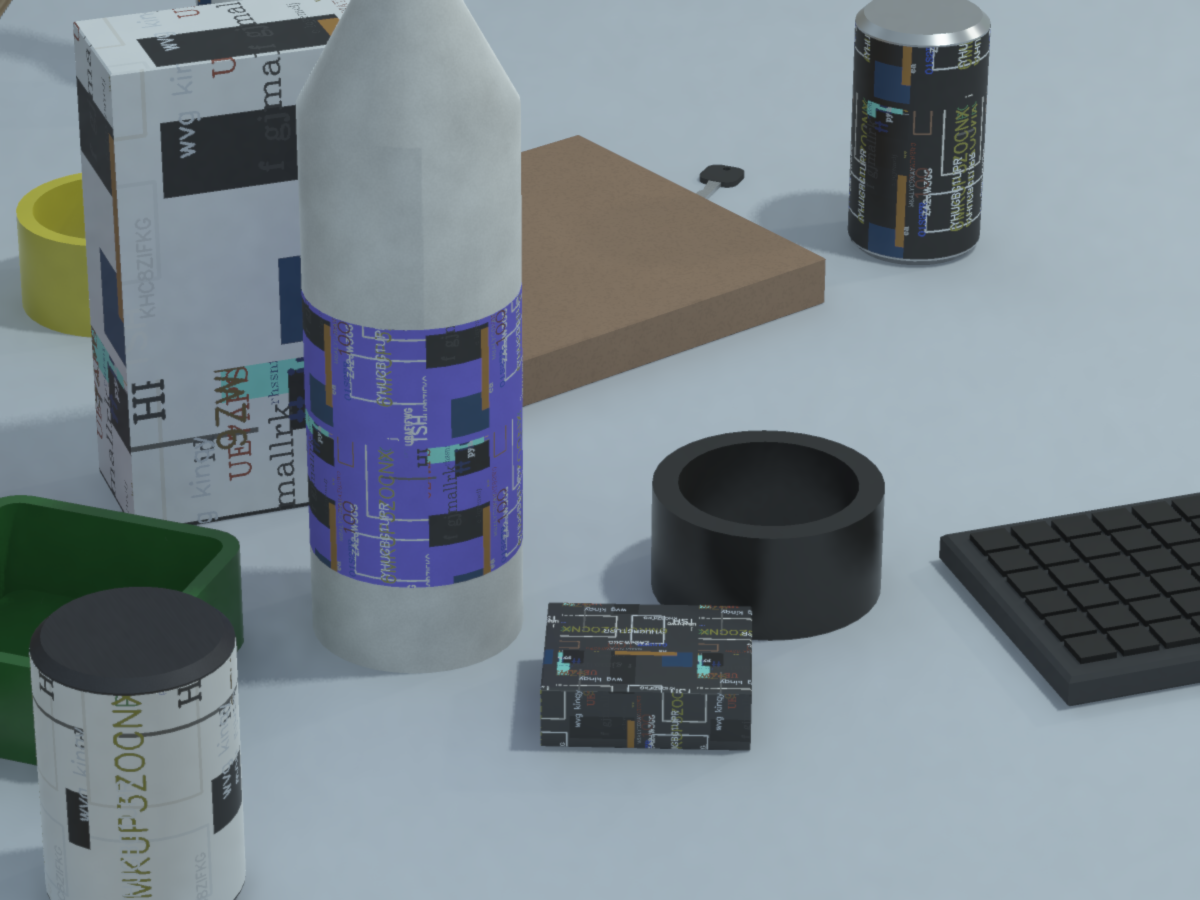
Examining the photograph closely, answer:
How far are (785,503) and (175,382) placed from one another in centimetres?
26.6

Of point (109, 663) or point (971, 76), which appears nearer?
point (109, 663)

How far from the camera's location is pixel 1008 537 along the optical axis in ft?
5.65

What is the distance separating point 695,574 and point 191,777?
11.66 inches

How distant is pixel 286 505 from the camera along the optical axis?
5.827ft

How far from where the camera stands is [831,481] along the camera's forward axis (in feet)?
5.67

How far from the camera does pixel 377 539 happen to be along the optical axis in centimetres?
162.7

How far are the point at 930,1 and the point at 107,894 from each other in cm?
73.1

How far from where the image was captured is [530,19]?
230.3 cm

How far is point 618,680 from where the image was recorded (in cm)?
159.5

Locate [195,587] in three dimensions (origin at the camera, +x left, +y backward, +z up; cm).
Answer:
(16.2, -162.5, -5.5)

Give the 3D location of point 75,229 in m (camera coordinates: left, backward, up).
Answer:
(0.257, -1.988, 0.108)

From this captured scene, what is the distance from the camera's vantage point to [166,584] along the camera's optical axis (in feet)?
5.51

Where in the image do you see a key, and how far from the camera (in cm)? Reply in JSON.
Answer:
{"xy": [719, 178], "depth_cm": 209.5}

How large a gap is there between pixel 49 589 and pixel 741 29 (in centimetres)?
72.8

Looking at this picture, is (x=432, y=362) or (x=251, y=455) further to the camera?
(x=251, y=455)

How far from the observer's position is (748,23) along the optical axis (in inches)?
90.52

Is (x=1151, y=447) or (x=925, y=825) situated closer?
(x=925, y=825)
